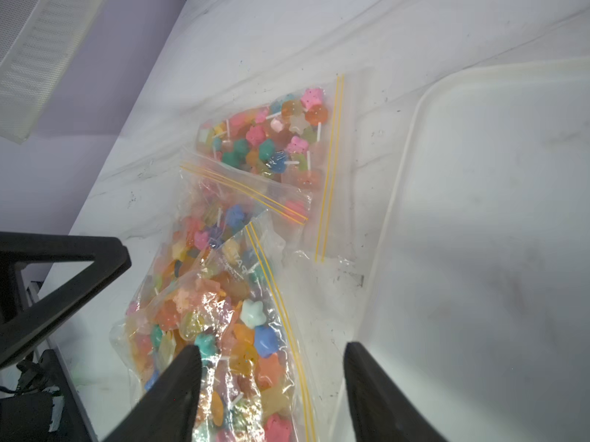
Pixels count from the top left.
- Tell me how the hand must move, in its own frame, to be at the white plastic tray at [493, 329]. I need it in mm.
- 129 mm to the right, 30 mm down and 39 mm forward
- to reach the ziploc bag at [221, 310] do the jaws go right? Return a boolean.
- false
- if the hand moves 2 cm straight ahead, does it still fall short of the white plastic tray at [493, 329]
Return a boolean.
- true
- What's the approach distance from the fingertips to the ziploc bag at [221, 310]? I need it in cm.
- 10.0 cm
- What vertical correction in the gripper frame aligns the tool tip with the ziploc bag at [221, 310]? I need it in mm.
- 82 mm down
